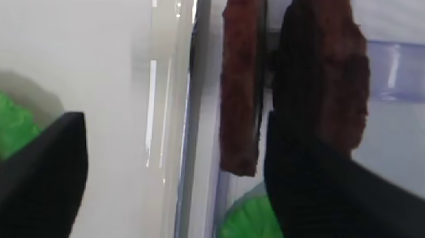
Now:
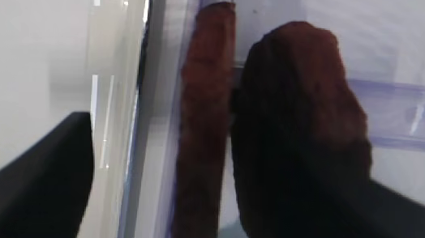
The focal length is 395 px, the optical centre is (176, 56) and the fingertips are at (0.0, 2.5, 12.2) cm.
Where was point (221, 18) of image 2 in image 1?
out of view
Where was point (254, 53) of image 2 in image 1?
[286, 15]
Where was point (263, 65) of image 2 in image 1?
[292, 21]
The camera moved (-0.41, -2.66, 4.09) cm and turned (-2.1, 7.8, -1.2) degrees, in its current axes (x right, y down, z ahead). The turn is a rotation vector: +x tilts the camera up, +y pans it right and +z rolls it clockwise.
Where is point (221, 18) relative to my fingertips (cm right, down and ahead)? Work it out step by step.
Match in image 1: out of view, so can't triangulate
Depth by eye ≈ 12.1 cm
Right of the camera = (x − centre x) × depth / focal length = (221 − 176) × 12.1 / 395 = 1.4 cm
Down from the camera = (y − centre y) × depth / focal length = (18 − 56) × 12.1 / 395 = -1.2 cm
From the fingertips = (right, down, depth) − fingertips = (1.4, -1.2, 12.1) − (0.0, 2.5, 12.2) = (1.4, -3.7, -0.1) cm
Would the fingertips close on that exact spot? no
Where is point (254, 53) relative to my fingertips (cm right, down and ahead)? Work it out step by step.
Match in image 1: (286, 15)
Lens distortion: small
With the camera's turn undone = (286, 15) rotated by (2.1, -7.8, 1.2) degrees = (231, 3)
Shift in y = 3 − 53 = -50 px
Pixels from centre = 3 − 56 = -53 px
Depth = (focal length × move down − pixels from centre × move ahead) / shift = (395 × (-2.66) − (-53) × 4.09) / (-50) = (-1050.7 − (-216.77)) / (-50) = -833.93 / (-50) = 16.7 cm
Right of the camera = (x − centre x) × depth / focal length = (254 − 176) × 16.7 / 395 = 3.3 cm
Down from the camera = (y − centre y) × depth / focal length = (53 − 56) × 16.7 / 395 = -0.1 cm
From the fingertips = (right, down, depth) − fingertips = (3.3, -0.1, 16.7) − (0.0, 2.5, 12.2) = (3.3, -2.6, 4.5) cm
Would the fingertips close on that exact spot? no
